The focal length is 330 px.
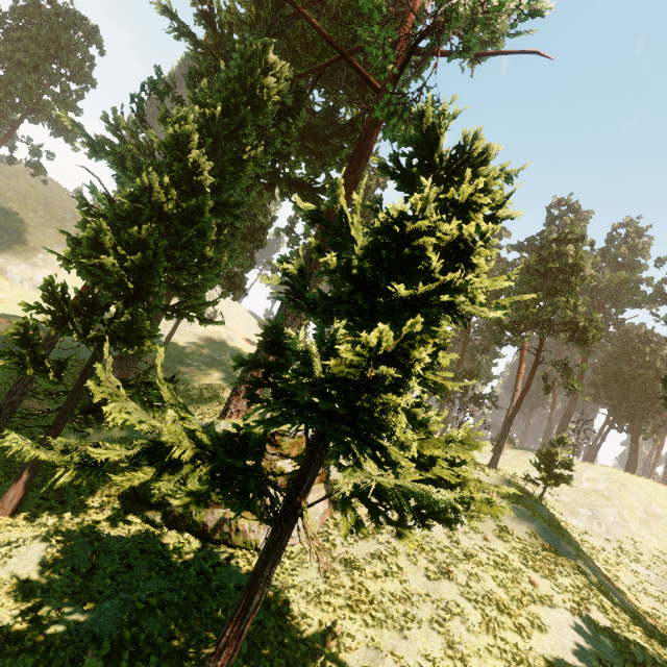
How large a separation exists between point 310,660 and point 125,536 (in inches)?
380

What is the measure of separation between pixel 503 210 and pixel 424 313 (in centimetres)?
393

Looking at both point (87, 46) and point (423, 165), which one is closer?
point (423, 165)

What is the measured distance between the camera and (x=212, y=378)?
4031 centimetres

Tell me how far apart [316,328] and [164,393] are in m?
3.92

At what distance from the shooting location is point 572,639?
12.5 metres

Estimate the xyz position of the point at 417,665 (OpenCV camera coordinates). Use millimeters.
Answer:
(2508, 9922, 9969)

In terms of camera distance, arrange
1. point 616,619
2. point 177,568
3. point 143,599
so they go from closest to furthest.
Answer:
1. point 143,599
2. point 177,568
3. point 616,619

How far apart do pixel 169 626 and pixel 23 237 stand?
221ft

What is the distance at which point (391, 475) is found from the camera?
6.21 meters

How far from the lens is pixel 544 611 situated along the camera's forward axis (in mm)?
13281

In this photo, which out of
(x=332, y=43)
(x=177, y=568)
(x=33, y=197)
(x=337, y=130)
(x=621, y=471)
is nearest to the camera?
(x=177, y=568)

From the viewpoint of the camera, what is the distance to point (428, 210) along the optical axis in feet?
20.8

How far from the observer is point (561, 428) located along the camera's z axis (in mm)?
48281

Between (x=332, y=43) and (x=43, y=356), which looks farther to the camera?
(x=332, y=43)

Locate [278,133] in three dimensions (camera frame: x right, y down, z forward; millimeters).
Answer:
(-3607, -13156, 21984)

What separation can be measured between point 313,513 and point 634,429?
53073 mm

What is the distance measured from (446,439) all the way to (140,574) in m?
12.2

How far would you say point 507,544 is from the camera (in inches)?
647

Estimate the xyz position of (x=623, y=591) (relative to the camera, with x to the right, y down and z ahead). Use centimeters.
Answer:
(1722, 1530, 1978)

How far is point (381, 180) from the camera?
154 ft

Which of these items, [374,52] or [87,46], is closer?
[374,52]

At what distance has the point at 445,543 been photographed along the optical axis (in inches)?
620
